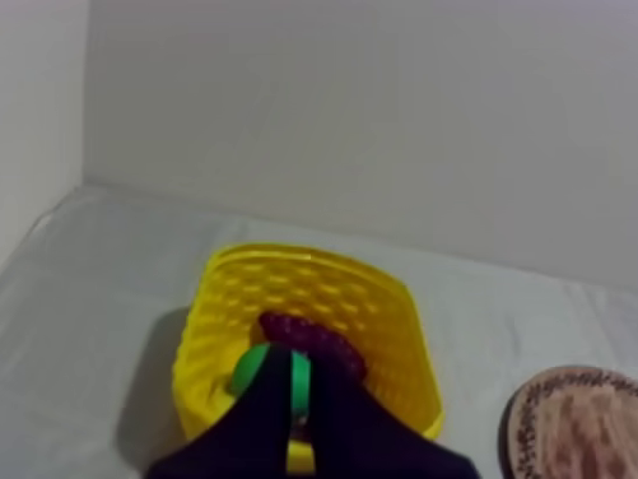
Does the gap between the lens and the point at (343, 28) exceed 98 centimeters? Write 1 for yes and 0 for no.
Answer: 0
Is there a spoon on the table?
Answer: No, there's no spoon in view.
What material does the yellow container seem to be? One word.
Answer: Plastic
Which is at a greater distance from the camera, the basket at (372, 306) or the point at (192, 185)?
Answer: Between the basket at (372, 306) and the point at (192, 185), the more distant from the lens is the point at (192, 185).
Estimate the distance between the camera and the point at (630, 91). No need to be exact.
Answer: The camera's distance to the point at (630, 91) comes out to 60 centimeters.
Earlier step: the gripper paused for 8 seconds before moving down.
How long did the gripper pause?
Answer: 8 seconds
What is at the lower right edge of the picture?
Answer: It's a round, brownish-pink plate-like object with a patterned rim.
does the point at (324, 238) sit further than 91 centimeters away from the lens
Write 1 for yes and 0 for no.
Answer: 0
